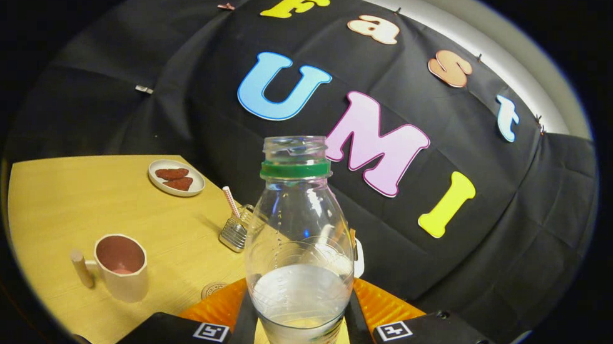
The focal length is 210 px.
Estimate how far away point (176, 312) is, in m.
0.22
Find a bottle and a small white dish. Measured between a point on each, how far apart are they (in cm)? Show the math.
Bottle: pixel (298, 251), depth ≈ 8.7 cm
Small white dish: pixel (159, 164), depth ≈ 62.2 cm
Gap in the image plane ≈ 55.2 cm
Depth gap = 62.2 − 8.7 = 53.5 cm
Total distance = √(gap in the image plane² + depth gap²) = √(55.2² + 53.5²) = 76.9 cm
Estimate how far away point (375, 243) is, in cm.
72.3
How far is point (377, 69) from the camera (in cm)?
62.7
